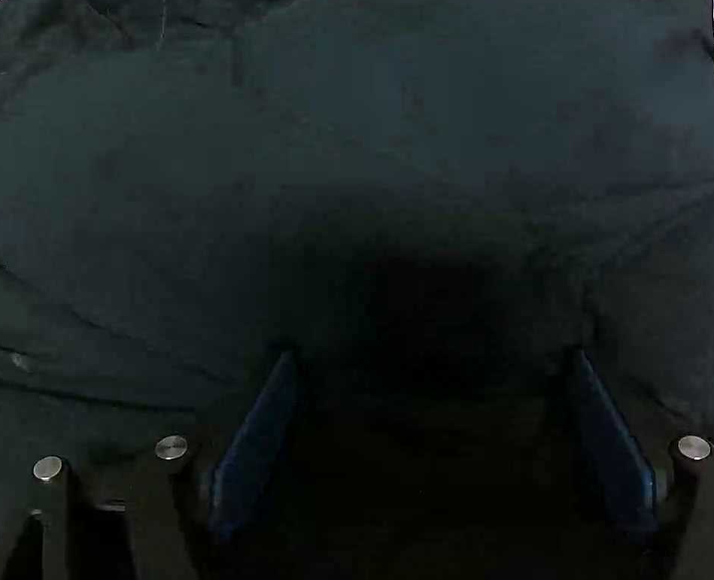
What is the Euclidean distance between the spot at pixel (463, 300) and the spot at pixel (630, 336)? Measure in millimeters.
42 millimeters
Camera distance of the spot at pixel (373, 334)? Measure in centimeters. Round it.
The spot at pixel (373, 334) sits about 11 centimeters away.
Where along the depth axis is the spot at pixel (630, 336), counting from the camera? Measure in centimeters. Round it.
10 centimeters.
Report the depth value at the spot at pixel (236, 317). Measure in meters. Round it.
The depth is 0.12 meters.
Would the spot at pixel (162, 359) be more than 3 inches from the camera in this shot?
yes
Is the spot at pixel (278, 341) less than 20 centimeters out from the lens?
yes
